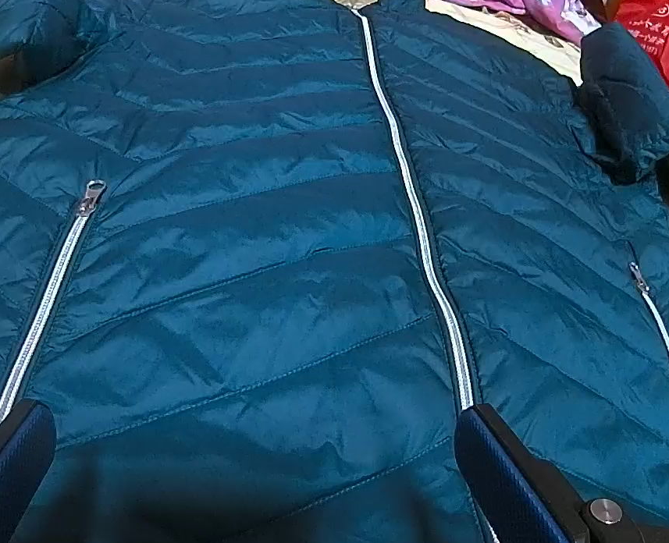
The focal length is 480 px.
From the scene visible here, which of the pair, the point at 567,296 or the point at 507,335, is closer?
the point at 507,335

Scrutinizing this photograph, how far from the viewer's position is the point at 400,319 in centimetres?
19.9

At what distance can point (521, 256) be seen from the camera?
0.255 meters

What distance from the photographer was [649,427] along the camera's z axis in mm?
192

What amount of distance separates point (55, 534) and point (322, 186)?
19.8 centimetres

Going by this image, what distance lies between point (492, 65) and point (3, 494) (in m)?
0.539

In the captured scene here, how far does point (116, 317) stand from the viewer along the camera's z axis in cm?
17.0

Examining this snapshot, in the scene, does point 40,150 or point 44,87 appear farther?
point 44,87

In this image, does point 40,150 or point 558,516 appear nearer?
point 558,516

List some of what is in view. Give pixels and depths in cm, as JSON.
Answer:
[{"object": "teal quilted puffer jacket", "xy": [261, 250], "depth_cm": 20.7}]

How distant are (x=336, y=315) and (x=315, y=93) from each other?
191 millimetres

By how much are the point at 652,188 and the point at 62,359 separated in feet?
1.655

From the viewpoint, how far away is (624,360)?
21.8 centimetres

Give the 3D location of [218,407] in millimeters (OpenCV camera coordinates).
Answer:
(-39, 47, 156)

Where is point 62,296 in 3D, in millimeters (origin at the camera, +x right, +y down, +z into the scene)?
(-107, 10, 169)

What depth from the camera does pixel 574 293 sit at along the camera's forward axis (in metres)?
0.245

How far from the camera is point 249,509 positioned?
136 mm

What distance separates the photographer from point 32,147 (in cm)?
21.4
